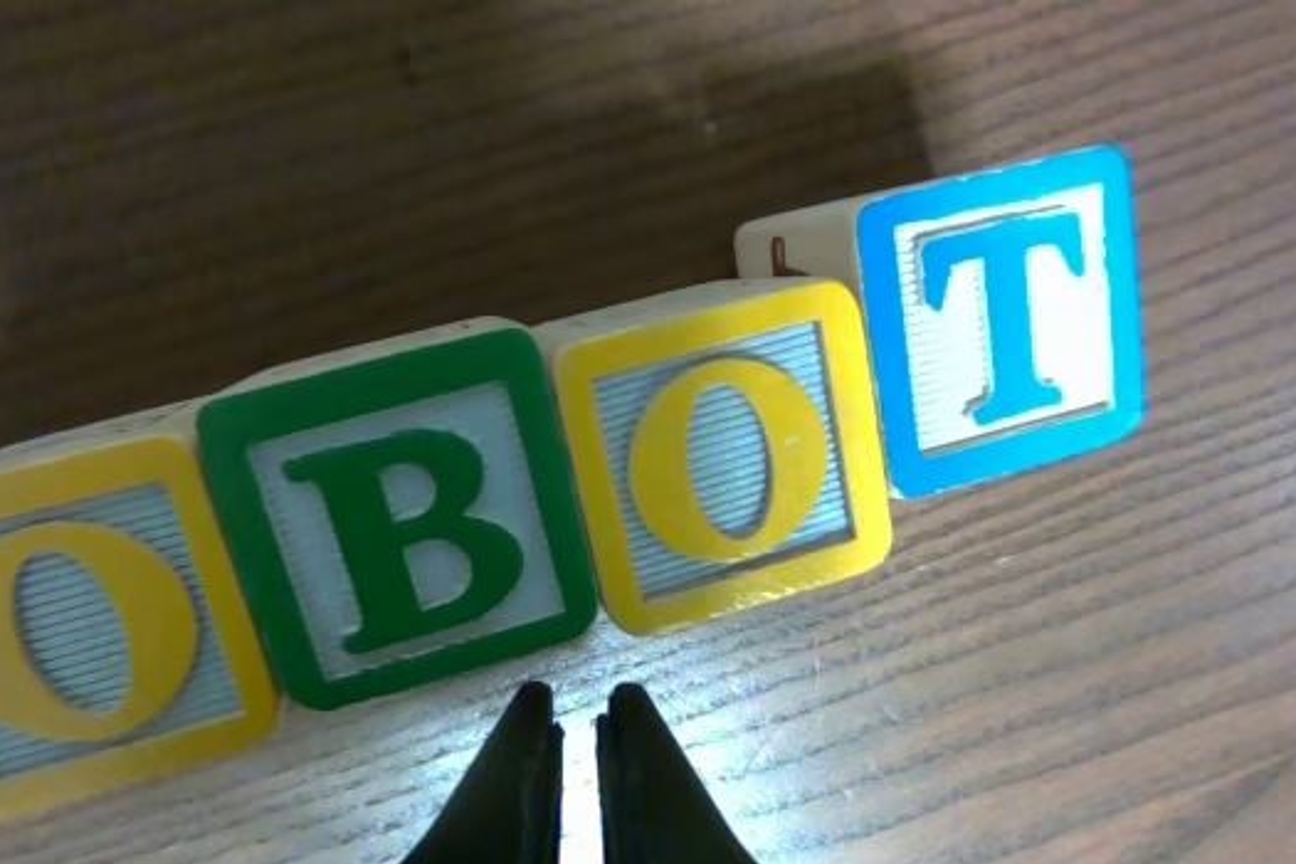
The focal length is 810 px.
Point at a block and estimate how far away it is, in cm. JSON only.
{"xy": [988, 260], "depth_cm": 7.7}
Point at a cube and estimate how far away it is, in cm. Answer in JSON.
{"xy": [383, 452], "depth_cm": 6.9}
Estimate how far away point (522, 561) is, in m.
0.073
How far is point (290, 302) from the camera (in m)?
0.094
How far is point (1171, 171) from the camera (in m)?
0.113
